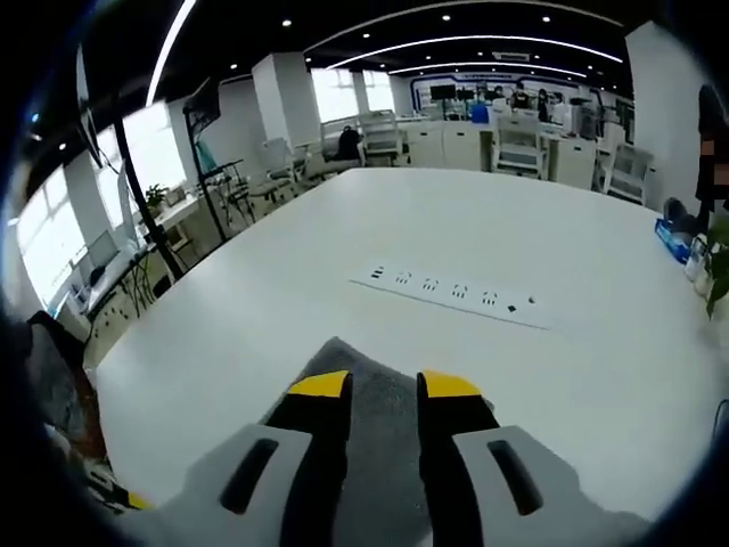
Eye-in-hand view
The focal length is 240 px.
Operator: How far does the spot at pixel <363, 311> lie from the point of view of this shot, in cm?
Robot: 31.4
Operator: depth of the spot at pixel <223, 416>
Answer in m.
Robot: 0.200
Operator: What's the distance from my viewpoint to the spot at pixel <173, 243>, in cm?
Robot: 278.3
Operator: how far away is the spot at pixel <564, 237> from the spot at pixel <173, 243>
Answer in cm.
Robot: 432.0
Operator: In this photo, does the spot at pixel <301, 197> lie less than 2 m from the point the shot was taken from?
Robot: yes
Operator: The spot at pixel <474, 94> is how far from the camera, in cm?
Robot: 415.5
